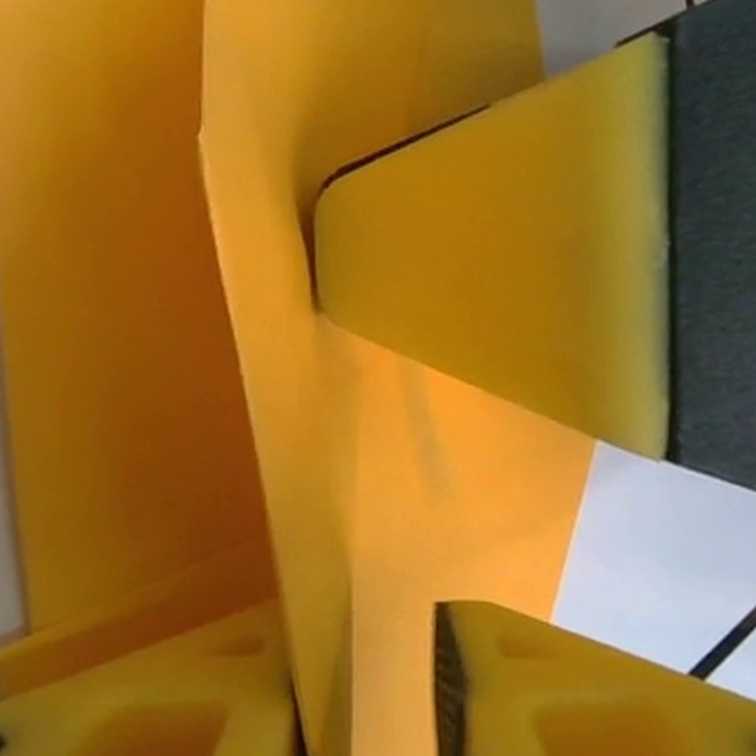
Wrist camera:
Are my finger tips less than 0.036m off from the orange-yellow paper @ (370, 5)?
no

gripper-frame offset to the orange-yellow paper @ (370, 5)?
left by 0.002m, up by 0.058m and forward by 0.048m

